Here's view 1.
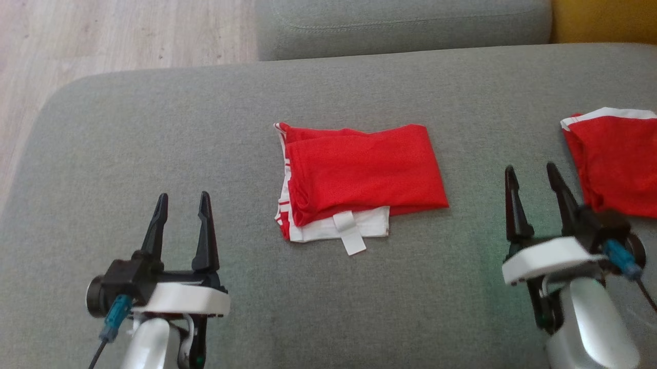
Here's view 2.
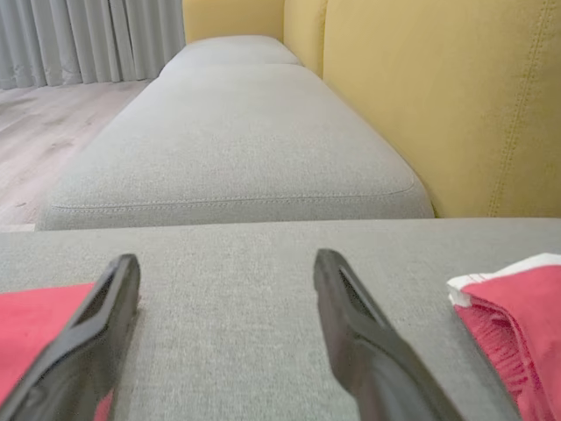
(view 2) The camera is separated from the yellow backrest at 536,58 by 19 inches.
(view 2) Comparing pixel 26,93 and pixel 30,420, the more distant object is pixel 26,93.
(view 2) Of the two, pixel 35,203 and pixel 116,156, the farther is pixel 35,203.
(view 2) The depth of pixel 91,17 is 126 inches.
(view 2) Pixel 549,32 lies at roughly 19 inches from the camera.
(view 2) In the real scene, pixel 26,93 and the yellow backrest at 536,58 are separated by 137 inches, point to point.
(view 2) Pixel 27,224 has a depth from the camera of 47 inches.
